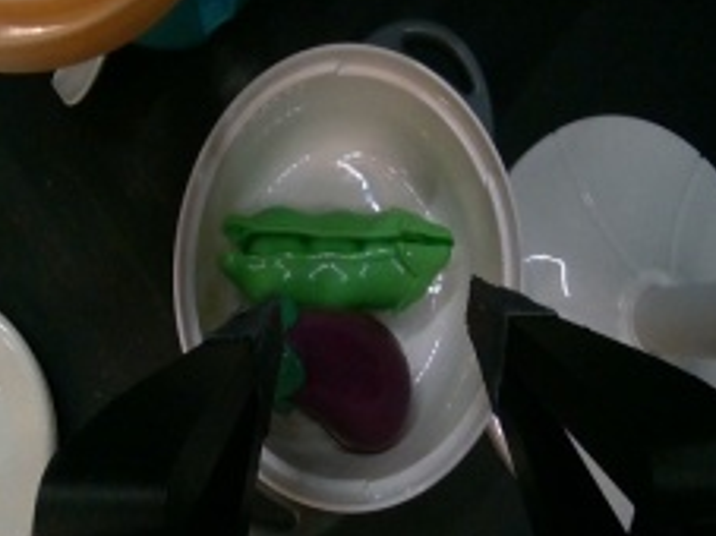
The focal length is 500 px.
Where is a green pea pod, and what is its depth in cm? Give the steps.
Location: (335, 260)
Edge pixels: (222, 258), (446, 258)
Size in pixels = 446 - 222 = 224 px
Real size: about 8.0 cm
Depth = focal length * real size / size in pixels = 500 * 8.0 / 224 = 17.9 cm
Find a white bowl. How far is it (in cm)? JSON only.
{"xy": [354, 127], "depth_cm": 19.3}
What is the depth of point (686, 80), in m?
0.23
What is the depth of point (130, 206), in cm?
20.8
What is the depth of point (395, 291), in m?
0.18
